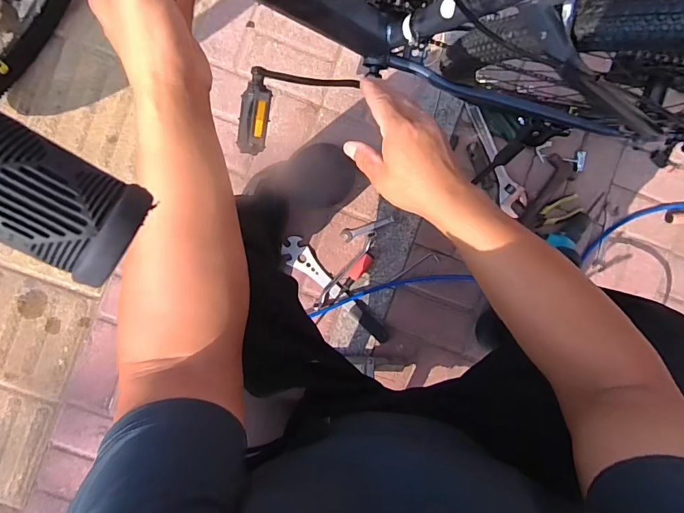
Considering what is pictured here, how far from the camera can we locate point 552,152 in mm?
942

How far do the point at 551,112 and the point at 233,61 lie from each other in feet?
2.078

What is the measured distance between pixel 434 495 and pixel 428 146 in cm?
29.9

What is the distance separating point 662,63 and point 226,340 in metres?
0.691

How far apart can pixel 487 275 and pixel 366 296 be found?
525mm

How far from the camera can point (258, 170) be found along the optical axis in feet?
2.926

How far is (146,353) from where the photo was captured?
32.2cm

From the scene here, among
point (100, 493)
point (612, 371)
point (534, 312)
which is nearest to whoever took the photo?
point (100, 493)

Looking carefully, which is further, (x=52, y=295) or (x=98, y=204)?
(x=52, y=295)

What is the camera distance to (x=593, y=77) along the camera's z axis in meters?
0.440

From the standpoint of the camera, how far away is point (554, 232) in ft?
3.027

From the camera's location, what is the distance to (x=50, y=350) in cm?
86.2

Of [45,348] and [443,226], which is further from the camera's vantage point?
[45,348]

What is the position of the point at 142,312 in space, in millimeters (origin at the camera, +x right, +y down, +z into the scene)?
(-158, 44, 319)

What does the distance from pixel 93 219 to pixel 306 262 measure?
2.617 ft

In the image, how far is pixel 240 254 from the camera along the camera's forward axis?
0.363 m

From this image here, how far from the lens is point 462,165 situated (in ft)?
3.033

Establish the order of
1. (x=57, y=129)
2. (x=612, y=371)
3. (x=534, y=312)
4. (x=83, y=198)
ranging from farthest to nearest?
(x=57, y=129)
(x=534, y=312)
(x=612, y=371)
(x=83, y=198)

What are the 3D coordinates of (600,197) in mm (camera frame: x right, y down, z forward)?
(600, -137, 962)

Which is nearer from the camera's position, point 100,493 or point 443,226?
point 100,493

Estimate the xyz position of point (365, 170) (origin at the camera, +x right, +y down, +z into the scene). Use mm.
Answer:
(24, -89, 426)

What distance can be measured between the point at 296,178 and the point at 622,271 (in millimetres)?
784

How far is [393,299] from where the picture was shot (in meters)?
0.930
